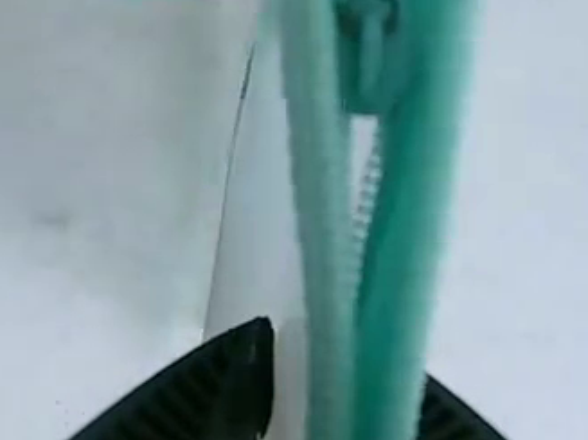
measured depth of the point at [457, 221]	36.7 cm
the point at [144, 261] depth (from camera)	30.5 cm
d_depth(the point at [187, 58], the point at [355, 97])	19.5 cm
